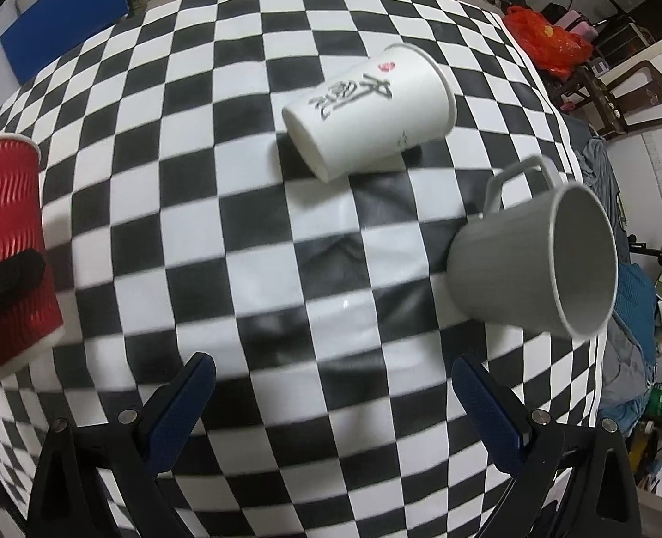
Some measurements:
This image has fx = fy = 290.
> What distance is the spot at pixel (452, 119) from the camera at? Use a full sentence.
The estimated depth of the spot at pixel (452, 119) from the camera is 14.8 centimeters.
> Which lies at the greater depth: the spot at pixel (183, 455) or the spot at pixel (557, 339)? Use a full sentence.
From the camera's viewpoint, the farther of the spot at pixel (183, 455) and the spot at pixel (557, 339) is the spot at pixel (557, 339).
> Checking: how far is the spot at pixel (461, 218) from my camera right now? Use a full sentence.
Seen from the camera, the spot at pixel (461, 218) lies at a depth of 20.2 centimeters.
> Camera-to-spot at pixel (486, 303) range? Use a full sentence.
The photo places the spot at pixel (486, 303) at a depth of 15.8 centimeters.
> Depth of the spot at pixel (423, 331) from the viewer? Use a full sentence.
The spot at pixel (423, 331) appears at a camera distance of 19.1 centimeters.
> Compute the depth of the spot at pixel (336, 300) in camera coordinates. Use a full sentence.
From the lens, the spot at pixel (336, 300) is about 18.3 centimeters away.
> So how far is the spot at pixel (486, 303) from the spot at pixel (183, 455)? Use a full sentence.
Between the spot at pixel (486, 303) and the spot at pixel (183, 455), the distance is 23.7 centimeters.
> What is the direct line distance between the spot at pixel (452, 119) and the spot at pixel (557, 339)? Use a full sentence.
Between the spot at pixel (452, 119) and the spot at pixel (557, 339), the distance is 23.6 centimeters.
